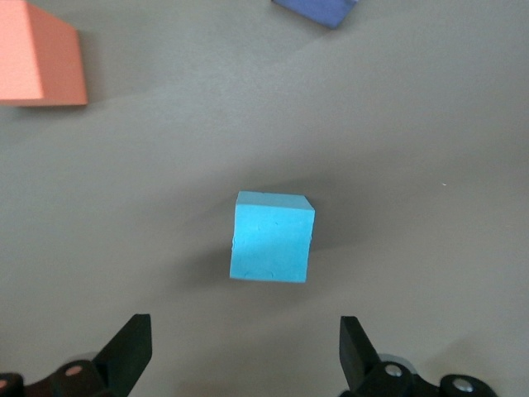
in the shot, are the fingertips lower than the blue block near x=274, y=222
yes
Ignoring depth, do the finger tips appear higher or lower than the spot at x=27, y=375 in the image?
higher
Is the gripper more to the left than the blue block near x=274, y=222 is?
yes
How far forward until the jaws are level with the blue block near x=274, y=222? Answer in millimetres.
83 mm
